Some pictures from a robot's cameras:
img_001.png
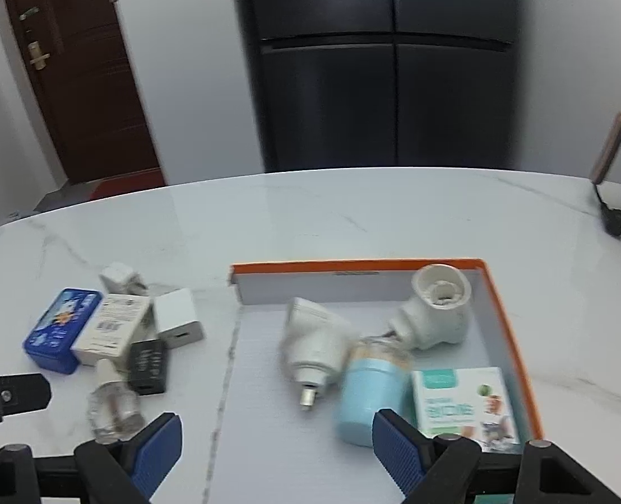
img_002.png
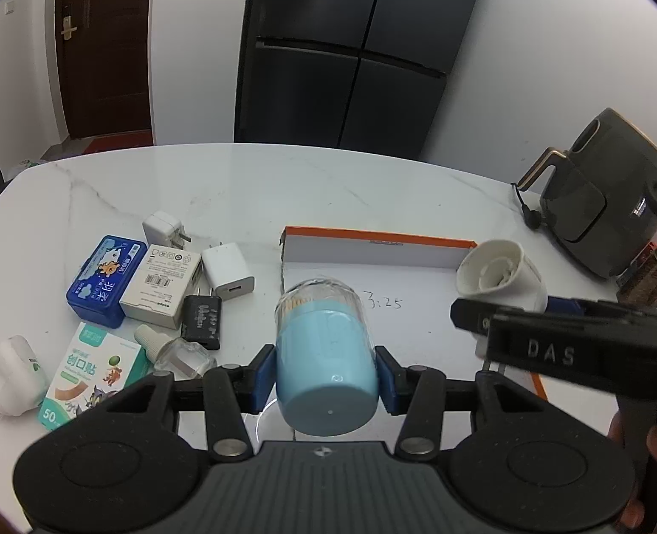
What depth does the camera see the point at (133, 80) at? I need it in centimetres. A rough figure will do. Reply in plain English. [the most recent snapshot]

Looks like 152 cm.

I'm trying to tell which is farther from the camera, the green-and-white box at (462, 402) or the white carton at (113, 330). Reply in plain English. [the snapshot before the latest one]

Probably the white carton.

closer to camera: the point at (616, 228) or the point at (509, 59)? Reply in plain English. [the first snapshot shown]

The nearer one is the point at (616, 228).

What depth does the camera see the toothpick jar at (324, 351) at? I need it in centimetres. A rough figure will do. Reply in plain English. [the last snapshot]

About 12 cm from the camera.

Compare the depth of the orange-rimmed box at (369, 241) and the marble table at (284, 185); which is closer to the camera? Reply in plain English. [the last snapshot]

Looks like the orange-rimmed box.

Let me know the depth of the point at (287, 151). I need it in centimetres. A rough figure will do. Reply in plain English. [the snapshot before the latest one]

It's 141 cm away.

